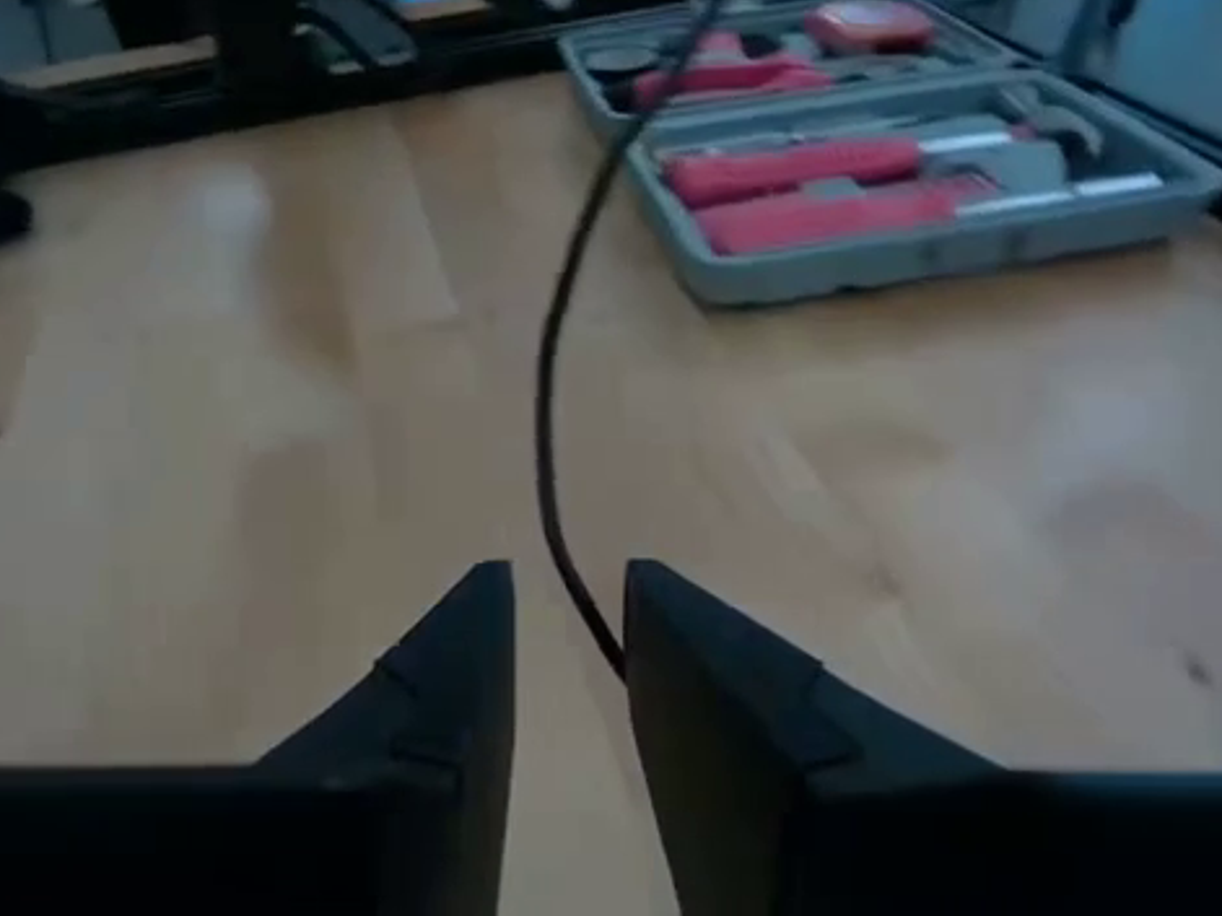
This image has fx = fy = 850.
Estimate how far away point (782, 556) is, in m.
0.24
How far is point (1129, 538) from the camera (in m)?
0.23
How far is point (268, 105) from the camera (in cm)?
48.9
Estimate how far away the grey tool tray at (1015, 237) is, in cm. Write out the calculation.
Real size ≈ 20.4 cm
Edges: (653, 220), (1174, 140)
Size in the image = √((1174 − 653)² + (220 − 140)²) = 527 px
Depth = focal length × real size ÷ size in the image = 850 × 20.4 ÷ 527 = 32.9 cm
